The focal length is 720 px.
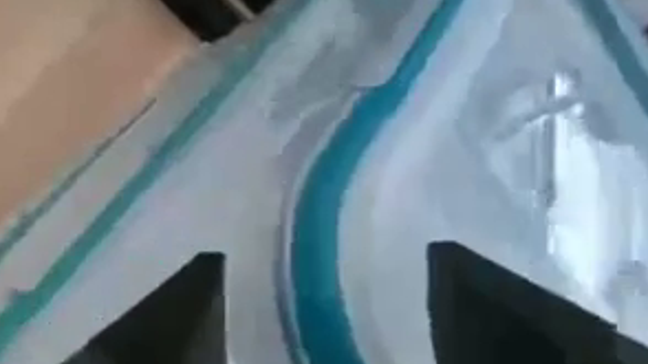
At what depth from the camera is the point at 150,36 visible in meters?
0.388

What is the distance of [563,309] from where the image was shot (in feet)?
0.278

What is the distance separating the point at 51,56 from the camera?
1.103 ft

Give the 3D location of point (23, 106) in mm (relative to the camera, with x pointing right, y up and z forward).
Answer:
(-138, 34, 316)

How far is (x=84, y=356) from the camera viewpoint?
0.069 meters

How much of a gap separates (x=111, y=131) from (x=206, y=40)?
0.310 feet

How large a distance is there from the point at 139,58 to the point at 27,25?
0.064m

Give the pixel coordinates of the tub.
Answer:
(527, 186)

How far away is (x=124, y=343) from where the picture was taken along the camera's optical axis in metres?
0.072

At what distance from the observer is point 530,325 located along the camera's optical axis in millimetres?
81

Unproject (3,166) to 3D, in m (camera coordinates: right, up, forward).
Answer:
(-0.140, 0.007, 0.299)

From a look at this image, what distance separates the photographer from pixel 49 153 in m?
0.318

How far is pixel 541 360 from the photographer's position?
0.244 ft
